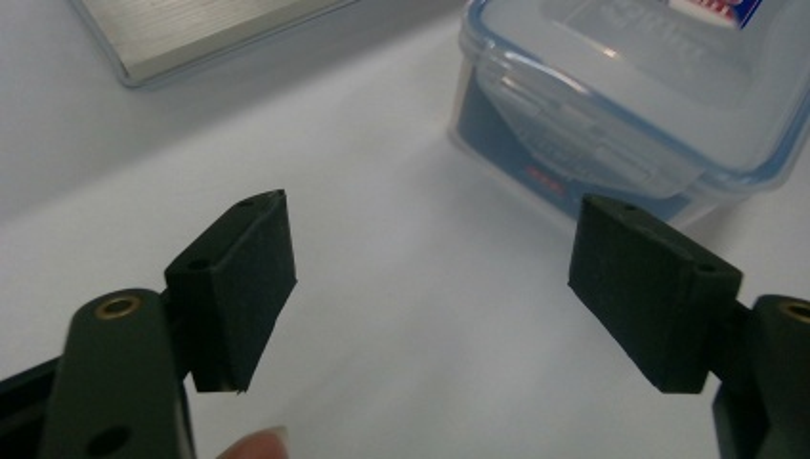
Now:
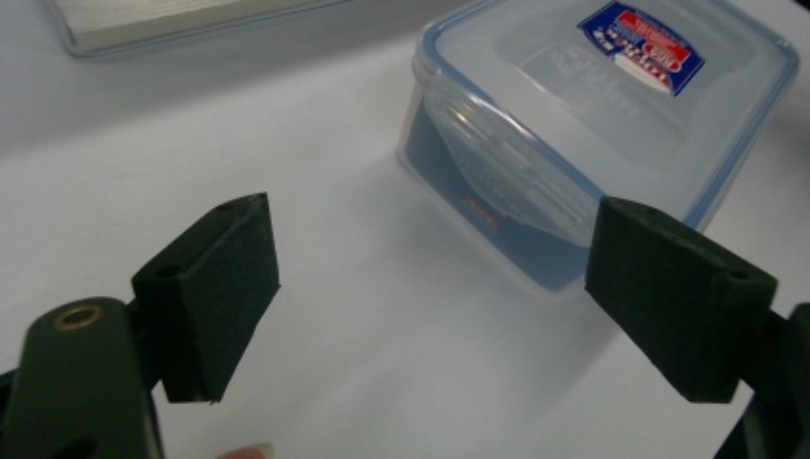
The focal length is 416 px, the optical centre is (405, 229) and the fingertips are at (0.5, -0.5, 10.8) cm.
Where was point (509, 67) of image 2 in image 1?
[558, 27]
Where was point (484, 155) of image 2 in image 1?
[544, 121]
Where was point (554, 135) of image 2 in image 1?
[614, 88]
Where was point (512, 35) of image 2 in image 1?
out of view
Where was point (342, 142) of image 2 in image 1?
[394, 128]
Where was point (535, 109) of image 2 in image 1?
[591, 66]
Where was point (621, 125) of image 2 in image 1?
[686, 68]
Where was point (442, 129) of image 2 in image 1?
[496, 101]
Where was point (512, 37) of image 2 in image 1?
out of view
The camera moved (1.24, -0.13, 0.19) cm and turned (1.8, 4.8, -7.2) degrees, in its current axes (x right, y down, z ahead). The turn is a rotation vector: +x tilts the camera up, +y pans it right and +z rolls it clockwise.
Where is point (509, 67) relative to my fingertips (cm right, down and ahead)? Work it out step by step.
In image 1: (558, 27)
Lens distortion: small
Corrected for the turn = (558, 27) rotated by (-1.8, -4.8, 7.2) degrees = (540, 66)
Disparity in x = 540 - 509 = 31 px
Pixels from centre = 540 - 405 = 135 px
Depth = (focal length * move right - pixels from centre * move ahead) / disparity = (416 * 1.24 - 135 * 0.19) / 31 = (515.84 - 25.65) / 31 = 490.19 / 31 = 15.8 cm
Right of the camera = (x - centre x) * depth / focal length = (509 - 405) * 15.8 / 416 = 4.0 cm
Down from the camera = (y - centre y) * depth / focal length = (67 - 229) * 15.8 / 416 = -6.2 cm
Offset = (right, down, depth) - fingertips = (4.0, -6.2, 15.8) - (0.5, -0.5, 10.8) = (3.5, -5.7, 5.0) cm
Between the fingers? no
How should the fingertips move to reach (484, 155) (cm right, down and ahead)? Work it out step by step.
In image 1: (544, 121)
Lens distortion: small
Corrected for the turn = (544, 121) rotated by (-1.8, -4.8, 7.2) degrees = (517, 153)
Disparity in x = 517 - 484 = 33 px
Pixels from centre = 517 - 405 = 112 px
Depth = (focal length * move right - pixels from centre * move ahead) / disparity = (416 * 1.24 - 112 * 0.19) / 33 = (515.84 - 21.28) / 33 = 494.56 / 33 = 15.0 cm
Right of the camera = (x - centre x) * depth / focal length = (484 - 405) * 15.0 / 416 = 2.8 cm
Down from the camera = (y - centre y) * depth / focal length = (155 - 229) * 15.0 / 416 = -2.7 cm
Offset = (right, down, depth) - fingertips = (2.8, -2.7, 15.0) - (0.5, -0.5, 10.8) = (2.3, -2.2, 4.2) cm
Between the fingers? no
